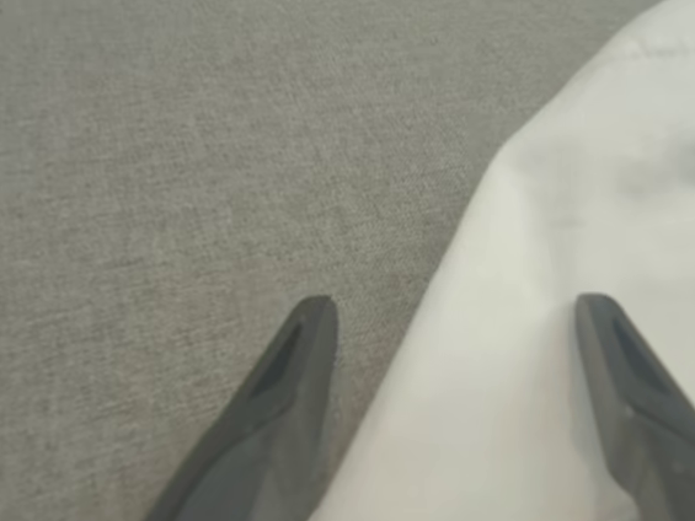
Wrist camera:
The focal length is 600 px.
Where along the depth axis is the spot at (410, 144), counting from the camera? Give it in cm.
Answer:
16.4 cm
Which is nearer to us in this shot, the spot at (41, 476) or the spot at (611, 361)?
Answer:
The spot at (611, 361)
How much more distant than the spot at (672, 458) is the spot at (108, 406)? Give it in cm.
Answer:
5.6 cm
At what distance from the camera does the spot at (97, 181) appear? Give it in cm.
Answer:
15.4 cm
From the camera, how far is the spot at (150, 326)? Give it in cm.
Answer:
13.1 cm
